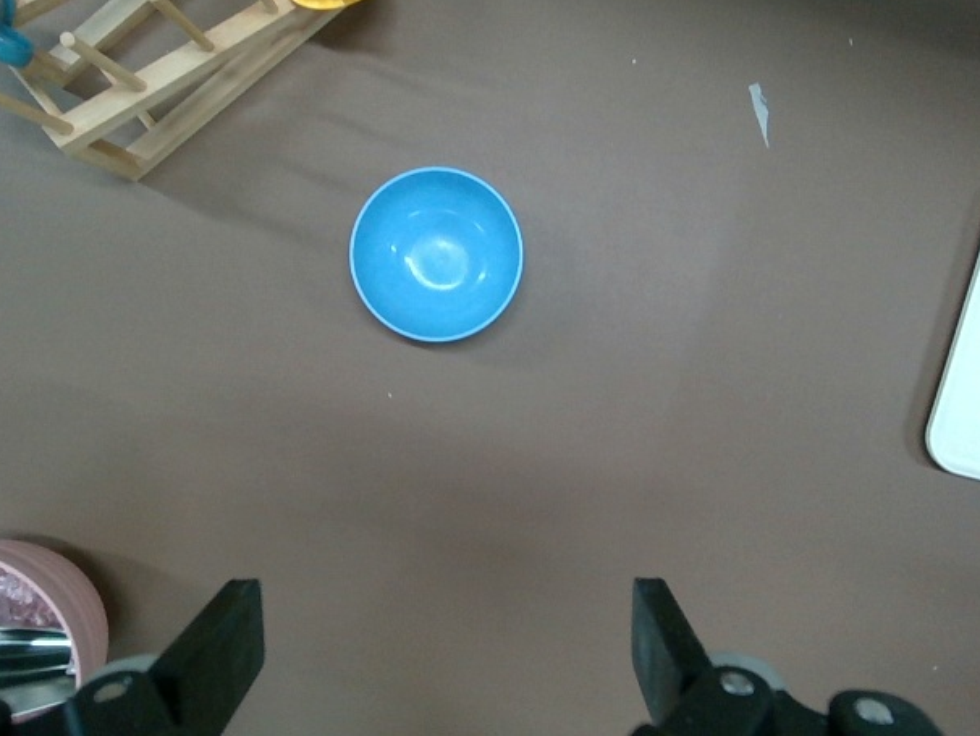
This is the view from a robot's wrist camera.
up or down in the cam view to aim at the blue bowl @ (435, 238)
Up.

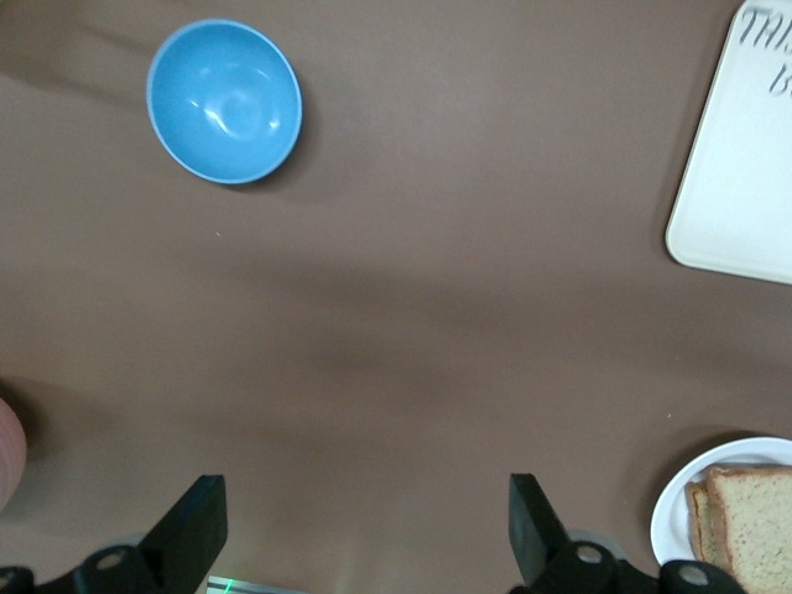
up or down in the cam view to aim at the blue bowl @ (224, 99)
Up.

